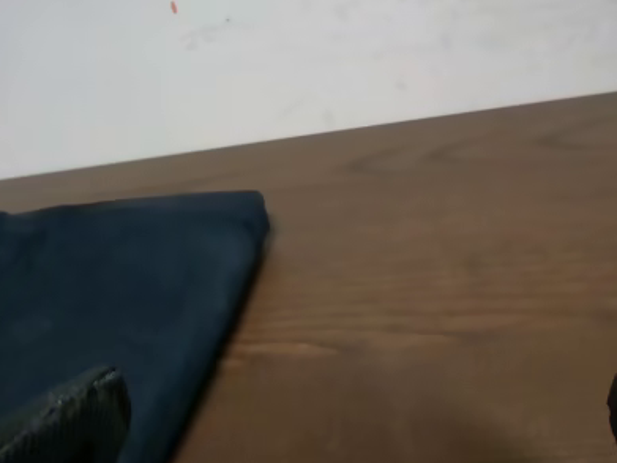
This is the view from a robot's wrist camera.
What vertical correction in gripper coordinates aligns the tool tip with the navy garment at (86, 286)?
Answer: Down: 131 millimetres.
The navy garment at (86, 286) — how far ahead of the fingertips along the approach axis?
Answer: Roughly 222 millimetres.
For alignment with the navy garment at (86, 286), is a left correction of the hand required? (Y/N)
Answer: Y.
